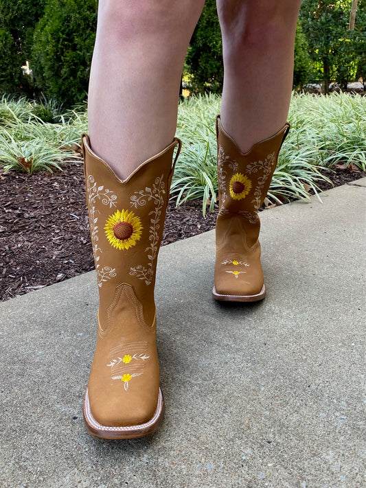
Operator: Determine whether the white stitched welt at x=123, y=428 is narrower than 0.2 metres. Answer yes or no.
Robot: Yes.
Operator: I'm about to grab the boot sole at x=123, y=430. How wide is it?
Robot: 0.098 metres.
Operator: Camera-to-white stitched welt at x=123, y=428 range?
Robot: 0.810 metres.
